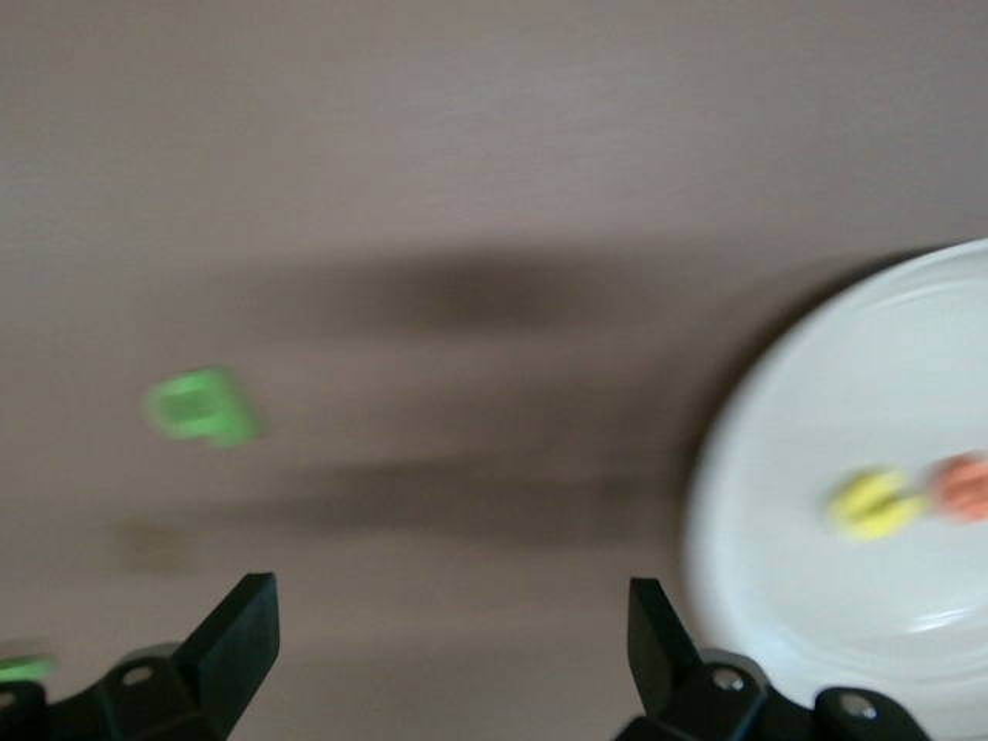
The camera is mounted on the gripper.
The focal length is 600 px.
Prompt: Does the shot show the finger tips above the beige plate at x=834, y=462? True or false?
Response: false

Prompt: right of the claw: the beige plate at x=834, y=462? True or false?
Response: true

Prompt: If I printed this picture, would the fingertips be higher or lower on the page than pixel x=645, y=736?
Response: higher

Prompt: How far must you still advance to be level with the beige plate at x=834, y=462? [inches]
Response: 2.4 inches

